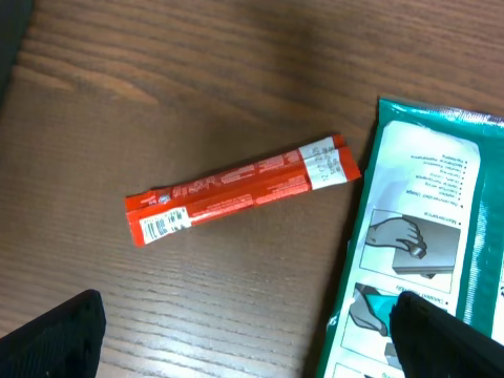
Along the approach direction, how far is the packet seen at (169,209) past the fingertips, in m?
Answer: ~0.129 m
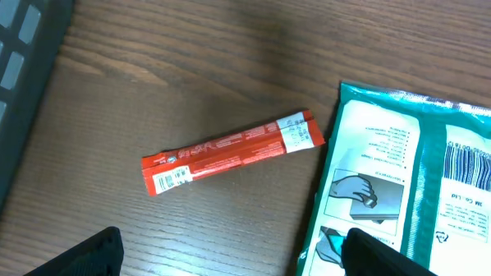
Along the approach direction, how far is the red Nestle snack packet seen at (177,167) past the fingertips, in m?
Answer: ~0.129 m
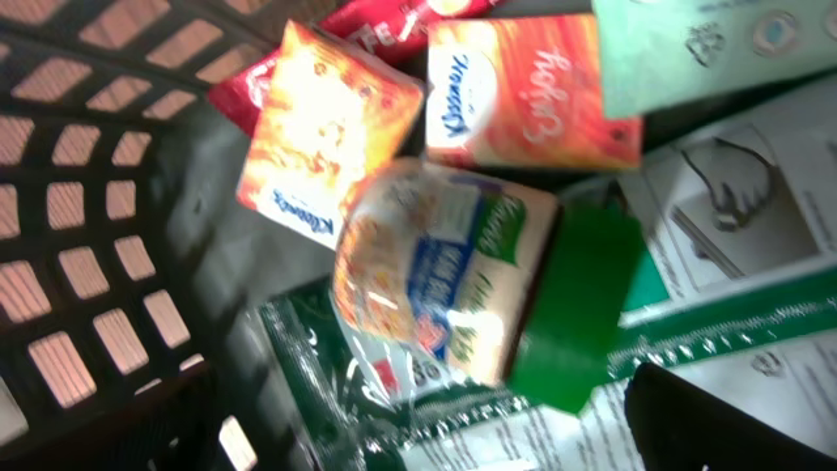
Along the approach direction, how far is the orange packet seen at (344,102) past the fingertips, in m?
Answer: ~0.087 m
